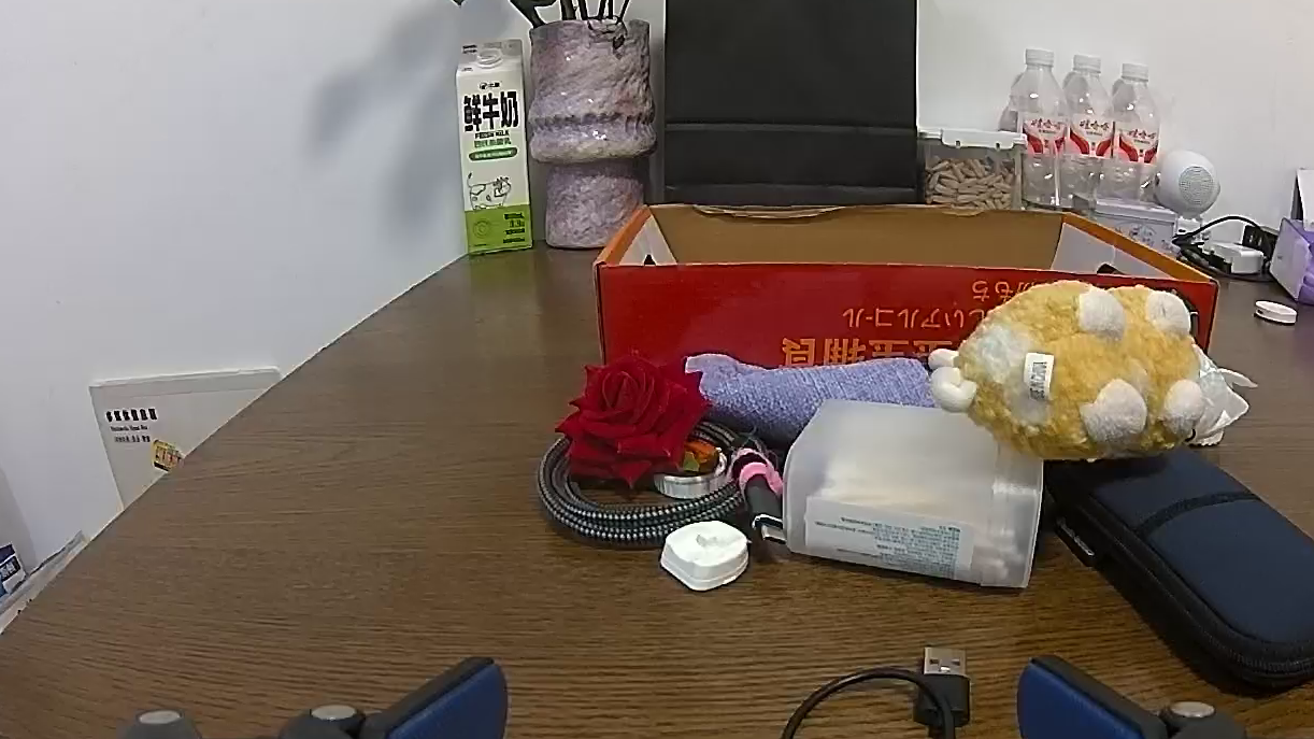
grip width for the white plug at pixel (702,557): 3.1cm
front-most of the translucent plastic box at pixel (909,510), the black paper bag at pixel (788,67): the translucent plastic box
camera depth of the yellow plush toy at pixel (1083,374): 21.6cm
more distant: the open red cardboard box at pixel (770,293) or the navy zip case at pixel (1213,563): the open red cardboard box
